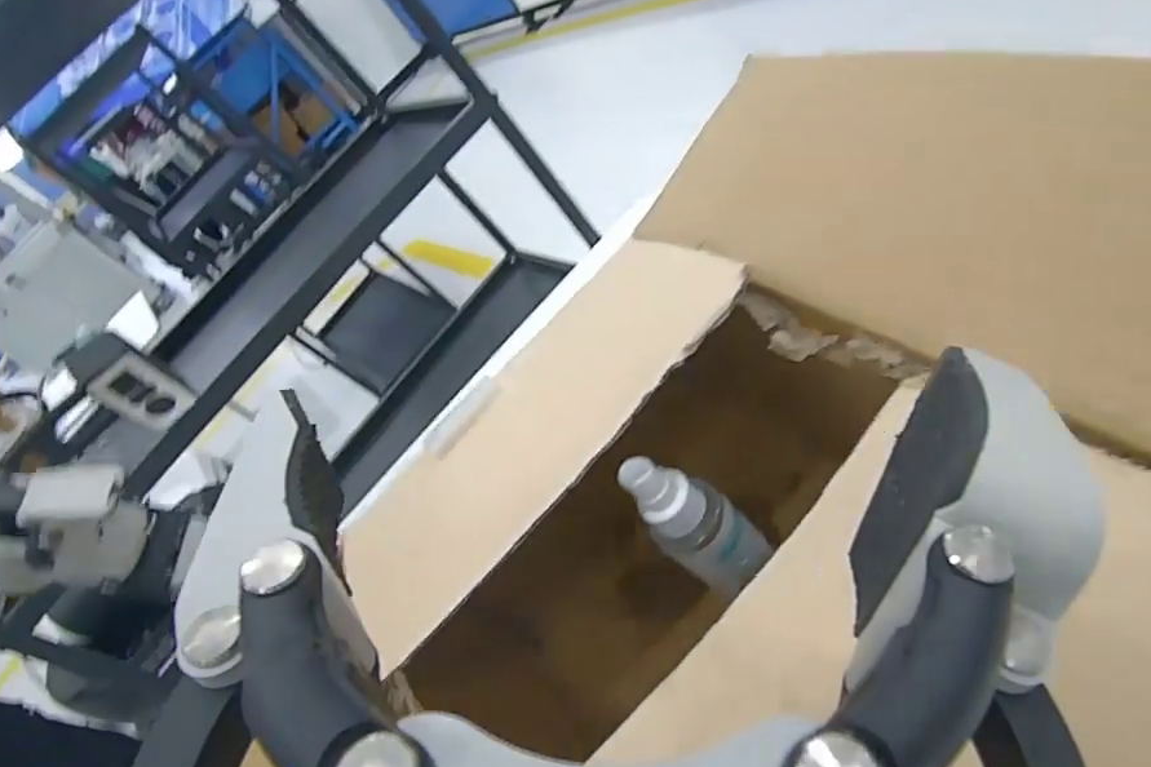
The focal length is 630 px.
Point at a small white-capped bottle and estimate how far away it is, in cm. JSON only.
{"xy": [694, 530], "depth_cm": 26.1}
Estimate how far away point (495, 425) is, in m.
0.305
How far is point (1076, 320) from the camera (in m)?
0.184
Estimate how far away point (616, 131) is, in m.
2.192
